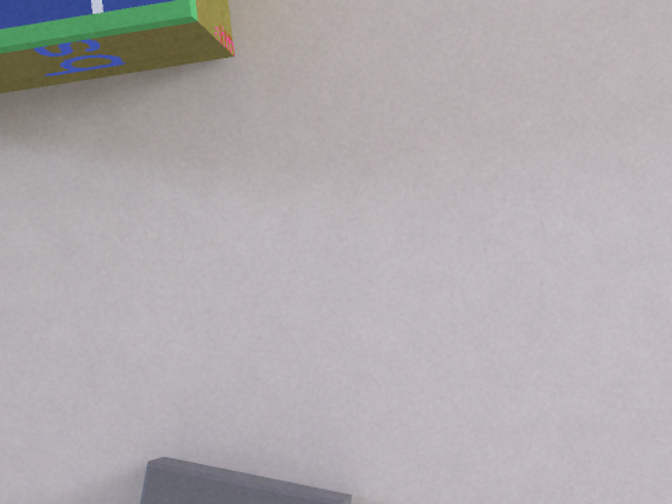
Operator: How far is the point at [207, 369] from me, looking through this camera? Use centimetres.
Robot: 23.3 cm
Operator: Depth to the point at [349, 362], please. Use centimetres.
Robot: 22.9 cm
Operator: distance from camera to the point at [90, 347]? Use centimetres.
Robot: 23.7 cm
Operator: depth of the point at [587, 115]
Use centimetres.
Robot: 22.6 cm
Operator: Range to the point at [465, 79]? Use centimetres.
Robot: 22.9 cm
